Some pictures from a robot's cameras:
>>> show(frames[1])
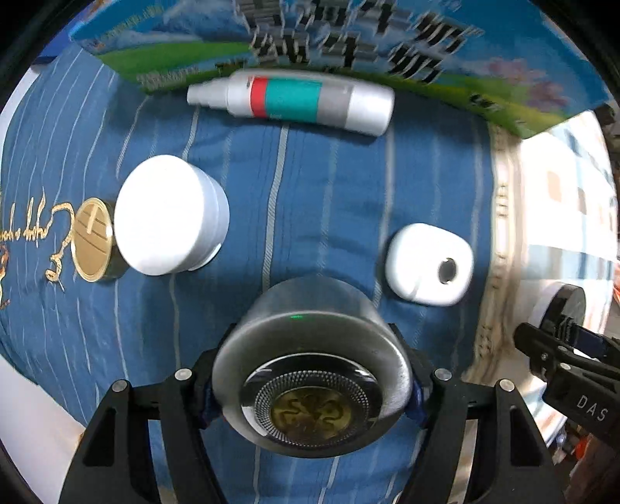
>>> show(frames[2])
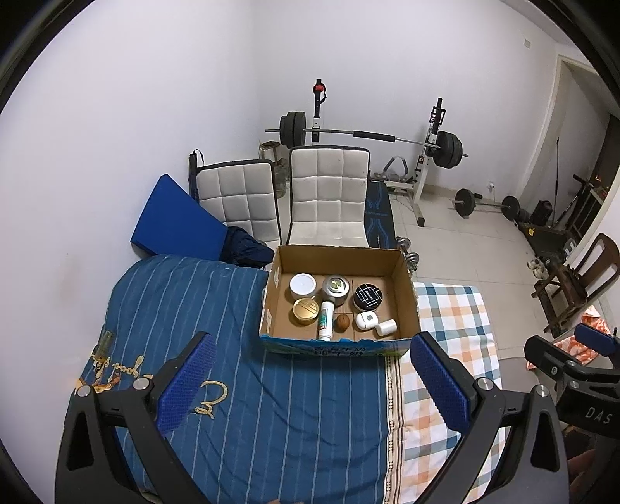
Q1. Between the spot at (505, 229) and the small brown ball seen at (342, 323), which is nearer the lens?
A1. small brown ball seen at (342, 323)

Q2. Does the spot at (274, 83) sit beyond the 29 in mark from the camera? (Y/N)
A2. Y

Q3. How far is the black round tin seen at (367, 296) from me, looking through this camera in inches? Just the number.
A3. 23.3

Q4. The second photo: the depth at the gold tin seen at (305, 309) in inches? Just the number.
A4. 22.5

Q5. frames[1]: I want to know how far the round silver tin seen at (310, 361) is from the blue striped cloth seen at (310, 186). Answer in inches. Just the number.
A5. 3.1

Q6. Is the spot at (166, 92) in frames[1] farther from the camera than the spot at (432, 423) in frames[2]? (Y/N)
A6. N

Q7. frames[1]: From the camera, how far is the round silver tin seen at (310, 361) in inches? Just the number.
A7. 2.7

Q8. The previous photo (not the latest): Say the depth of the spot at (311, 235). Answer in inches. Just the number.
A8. 4.4

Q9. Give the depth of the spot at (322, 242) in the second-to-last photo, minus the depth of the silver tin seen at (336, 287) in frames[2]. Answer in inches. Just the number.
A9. -18.6

